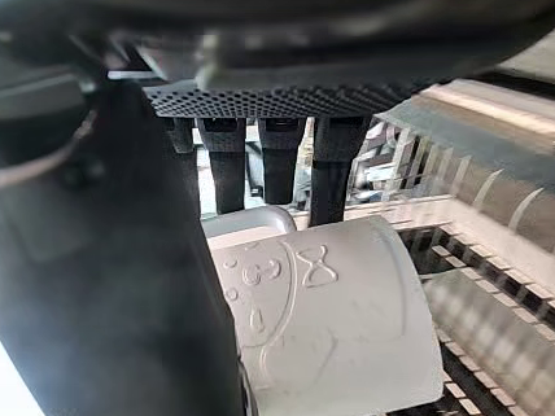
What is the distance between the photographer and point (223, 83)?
6.5cm

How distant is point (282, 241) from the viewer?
0.402ft

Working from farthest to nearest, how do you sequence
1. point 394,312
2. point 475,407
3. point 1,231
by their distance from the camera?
point 475,407 > point 394,312 > point 1,231

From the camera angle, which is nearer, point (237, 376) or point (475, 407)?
point (237, 376)

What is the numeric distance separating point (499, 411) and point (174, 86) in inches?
19.41

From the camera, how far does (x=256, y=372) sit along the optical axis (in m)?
0.103

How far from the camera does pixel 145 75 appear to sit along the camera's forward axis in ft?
0.220

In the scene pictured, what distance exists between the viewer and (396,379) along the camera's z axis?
0.109 meters

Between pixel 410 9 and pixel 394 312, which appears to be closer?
pixel 410 9

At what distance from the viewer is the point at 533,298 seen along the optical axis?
23.07 inches

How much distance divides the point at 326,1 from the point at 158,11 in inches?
0.75

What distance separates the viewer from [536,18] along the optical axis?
53 millimetres

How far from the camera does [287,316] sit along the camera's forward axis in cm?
11.0

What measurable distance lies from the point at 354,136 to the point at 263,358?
0.247 feet

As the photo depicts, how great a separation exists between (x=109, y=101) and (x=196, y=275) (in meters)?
0.024

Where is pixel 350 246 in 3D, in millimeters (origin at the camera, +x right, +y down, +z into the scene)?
(22, 12, 121)

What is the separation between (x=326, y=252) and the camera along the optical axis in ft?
0.396

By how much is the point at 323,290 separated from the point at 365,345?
0.018 meters

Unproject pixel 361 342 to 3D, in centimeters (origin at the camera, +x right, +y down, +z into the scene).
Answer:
(2.3, 3.7, 10.7)

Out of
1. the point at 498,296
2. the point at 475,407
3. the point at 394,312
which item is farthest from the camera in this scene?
the point at 498,296

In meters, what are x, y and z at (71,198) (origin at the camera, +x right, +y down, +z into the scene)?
(-0.024, -0.001, 0.044)
